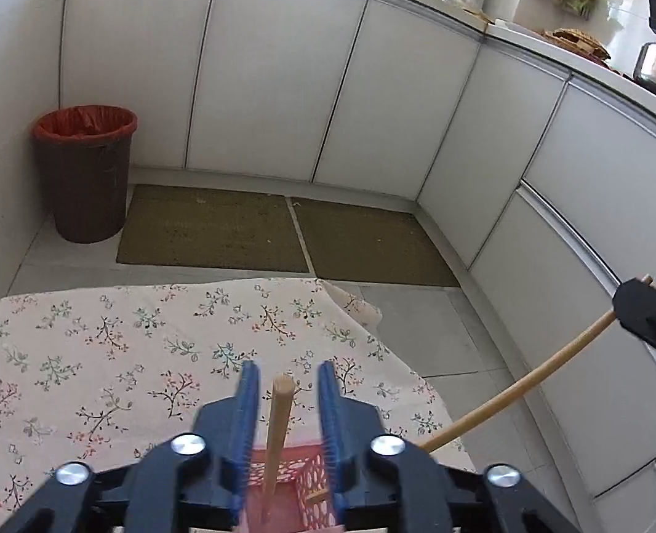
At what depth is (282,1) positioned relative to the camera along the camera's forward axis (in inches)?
31.76

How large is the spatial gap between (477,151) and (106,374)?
1094mm

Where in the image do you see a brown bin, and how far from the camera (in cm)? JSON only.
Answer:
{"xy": [86, 174], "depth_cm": 70.5}

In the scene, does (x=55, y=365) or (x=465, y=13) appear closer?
(x=55, y=365)

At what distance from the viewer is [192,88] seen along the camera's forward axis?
90.6cm

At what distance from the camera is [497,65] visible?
37.06 inches

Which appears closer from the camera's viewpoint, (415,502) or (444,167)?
(415,502)

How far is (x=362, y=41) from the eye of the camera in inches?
36.69

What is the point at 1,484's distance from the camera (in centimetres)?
20.5

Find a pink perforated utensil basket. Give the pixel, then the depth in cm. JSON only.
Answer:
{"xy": [285, 512], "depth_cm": 27.7}

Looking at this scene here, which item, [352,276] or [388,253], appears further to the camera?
[388,253]

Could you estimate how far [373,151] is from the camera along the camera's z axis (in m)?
1.189

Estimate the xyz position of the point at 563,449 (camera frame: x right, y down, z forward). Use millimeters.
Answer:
(571, 420, 694)

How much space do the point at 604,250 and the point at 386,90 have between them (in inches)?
29.60

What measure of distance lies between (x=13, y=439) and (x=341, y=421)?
1.205 ft

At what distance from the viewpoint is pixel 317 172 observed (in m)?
1.201

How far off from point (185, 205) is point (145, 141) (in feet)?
0.756

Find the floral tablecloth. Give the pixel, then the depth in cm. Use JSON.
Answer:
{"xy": [95, 358], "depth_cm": 34.9}

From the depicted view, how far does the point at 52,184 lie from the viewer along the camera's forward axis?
709mm

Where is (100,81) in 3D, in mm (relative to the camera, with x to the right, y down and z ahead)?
(-602, -514, 803)

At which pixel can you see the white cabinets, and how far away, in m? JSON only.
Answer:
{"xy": [279, 74], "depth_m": 0.948}
